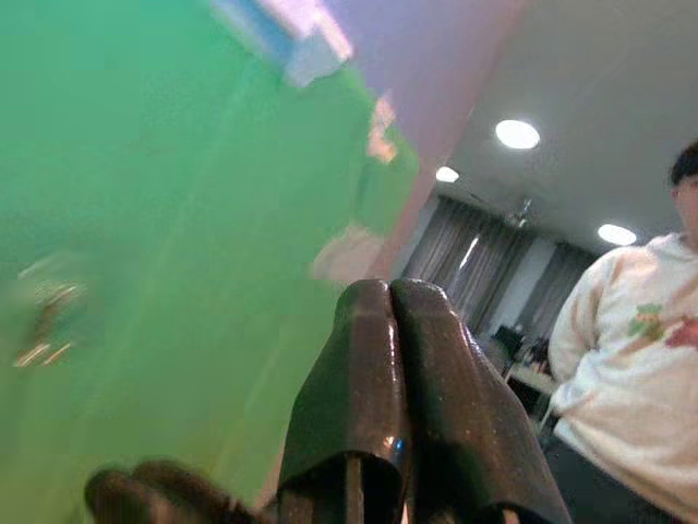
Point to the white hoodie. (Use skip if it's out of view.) (634, 370)
